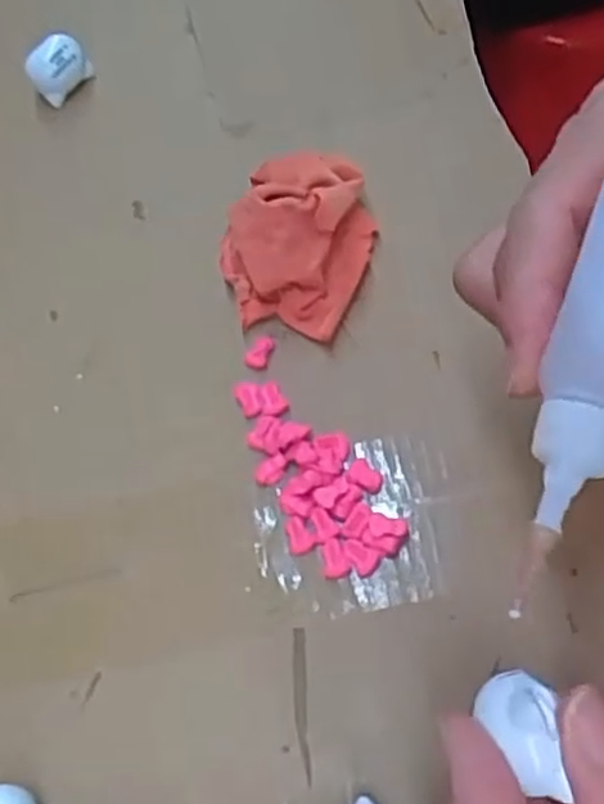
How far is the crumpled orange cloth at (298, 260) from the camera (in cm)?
30.1
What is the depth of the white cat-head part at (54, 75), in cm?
35.5
